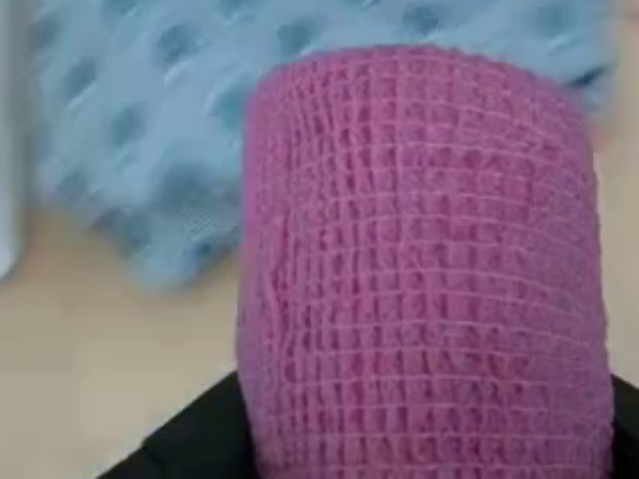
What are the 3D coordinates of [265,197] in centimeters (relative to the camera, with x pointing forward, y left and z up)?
(8.8, 0.6, 0.5)

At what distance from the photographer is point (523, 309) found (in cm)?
7.9

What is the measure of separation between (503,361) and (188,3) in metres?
0.210

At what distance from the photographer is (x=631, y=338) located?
0.244m

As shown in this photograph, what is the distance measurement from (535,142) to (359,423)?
0.038m

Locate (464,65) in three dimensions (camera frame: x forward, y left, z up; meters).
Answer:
(0.086, -0.017, 0.020)

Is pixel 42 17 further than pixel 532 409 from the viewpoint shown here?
Yes

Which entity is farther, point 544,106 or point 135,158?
point 135,158

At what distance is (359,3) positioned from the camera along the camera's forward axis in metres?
0.241

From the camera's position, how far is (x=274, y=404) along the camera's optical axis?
7.9 centimetres

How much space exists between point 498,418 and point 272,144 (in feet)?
0.134

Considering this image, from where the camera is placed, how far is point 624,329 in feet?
0.805

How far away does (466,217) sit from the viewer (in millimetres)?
80

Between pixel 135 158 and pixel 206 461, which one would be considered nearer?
pixel 206 461

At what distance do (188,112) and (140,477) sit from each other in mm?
188

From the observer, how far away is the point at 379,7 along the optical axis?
0.239 meters

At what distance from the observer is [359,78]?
8.4 cm
